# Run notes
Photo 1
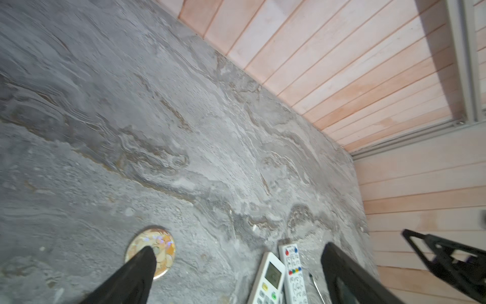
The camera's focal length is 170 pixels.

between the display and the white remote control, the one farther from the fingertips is the white remote control.
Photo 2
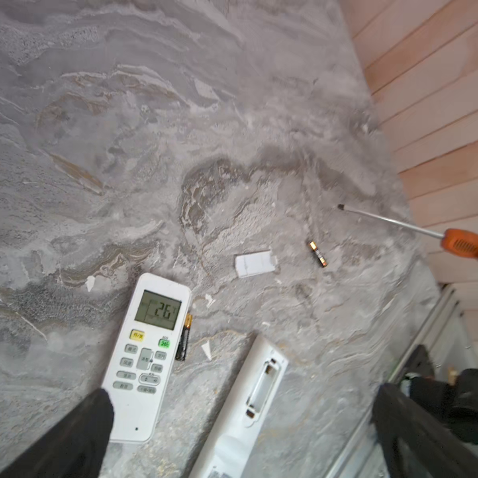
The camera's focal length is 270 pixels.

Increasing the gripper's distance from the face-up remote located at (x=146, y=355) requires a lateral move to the right.
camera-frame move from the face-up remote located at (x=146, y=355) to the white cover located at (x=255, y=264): 102 mm to the right, 70 mm up and 97 mm forward
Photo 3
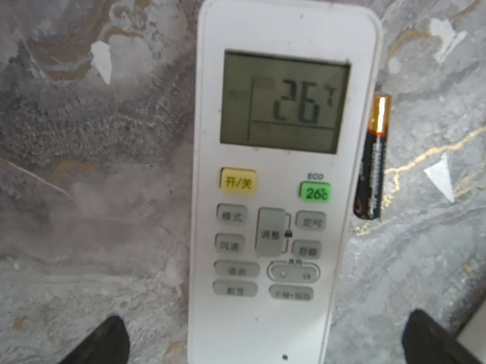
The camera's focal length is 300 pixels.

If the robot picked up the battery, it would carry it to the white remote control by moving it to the left in the frame.
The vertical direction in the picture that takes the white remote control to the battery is down.
